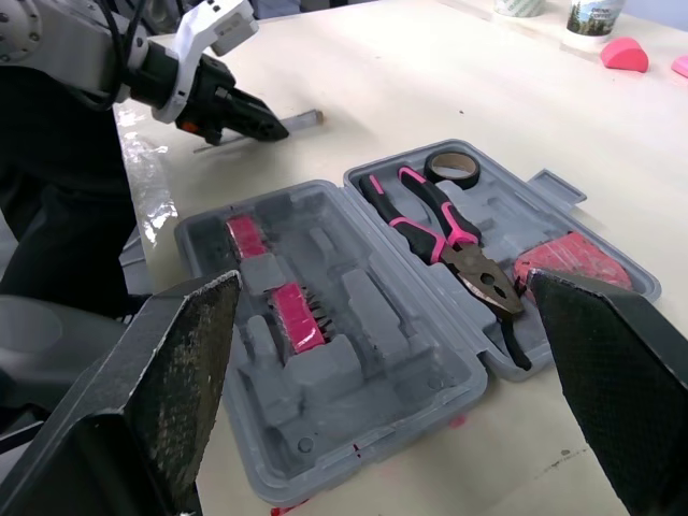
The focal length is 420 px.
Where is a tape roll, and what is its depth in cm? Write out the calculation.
Location: (457, 167)
Edge pixels: (426, 162), (479, 174)
Size in pixels = sqrt((479 - 426)^2 + (174 - 162)^2) = 54 px
True size: about 4.2 cm
Distance from the camera = focal length * true size / size in pixels = 420 * 4.2 / 54 = 32.7 cm
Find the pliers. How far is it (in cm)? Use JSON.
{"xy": [457, 249], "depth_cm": 27.0}
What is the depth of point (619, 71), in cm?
48.8
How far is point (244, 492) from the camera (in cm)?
18.0
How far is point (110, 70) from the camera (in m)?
0.309
